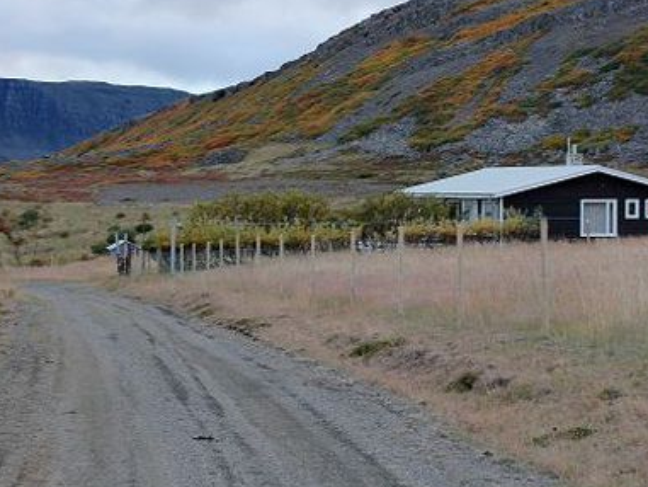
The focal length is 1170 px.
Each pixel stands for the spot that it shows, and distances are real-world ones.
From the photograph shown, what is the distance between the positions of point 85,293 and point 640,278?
90.2 feet

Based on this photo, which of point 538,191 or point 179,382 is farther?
point 538,191

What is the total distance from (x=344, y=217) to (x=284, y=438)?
47.7m

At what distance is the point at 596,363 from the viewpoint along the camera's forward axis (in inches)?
549

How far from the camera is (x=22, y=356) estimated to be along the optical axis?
19.4 meters

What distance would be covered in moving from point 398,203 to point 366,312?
35.4 m

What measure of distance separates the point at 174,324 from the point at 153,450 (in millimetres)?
15976

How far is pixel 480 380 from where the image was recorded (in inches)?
574

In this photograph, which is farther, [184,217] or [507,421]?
[184,217]

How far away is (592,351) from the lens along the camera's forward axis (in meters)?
14.7

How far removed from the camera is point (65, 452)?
11017 millimetres

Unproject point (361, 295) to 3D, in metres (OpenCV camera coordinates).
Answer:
(0.78, 1.08, 24.55)

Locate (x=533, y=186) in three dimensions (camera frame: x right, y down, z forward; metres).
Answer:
(9.08, -2.49, 51.18)

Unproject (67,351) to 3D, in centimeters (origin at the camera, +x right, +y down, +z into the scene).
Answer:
(-451, 190, 2032)

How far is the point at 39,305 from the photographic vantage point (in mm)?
33200

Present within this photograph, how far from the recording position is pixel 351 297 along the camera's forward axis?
2452 centimetres

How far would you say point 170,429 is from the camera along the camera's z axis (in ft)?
40.4

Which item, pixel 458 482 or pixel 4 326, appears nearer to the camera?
pixel 458 482

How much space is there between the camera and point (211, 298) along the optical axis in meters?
31.3

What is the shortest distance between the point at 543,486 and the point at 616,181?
149 ft

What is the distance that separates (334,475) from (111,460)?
2.09 meters

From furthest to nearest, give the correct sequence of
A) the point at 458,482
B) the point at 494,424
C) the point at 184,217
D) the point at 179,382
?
the point at 184,217 > the point at 179,382 > the point at 494,424 > the point at 458,482

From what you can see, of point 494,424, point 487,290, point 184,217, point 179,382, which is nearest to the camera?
point 494,424
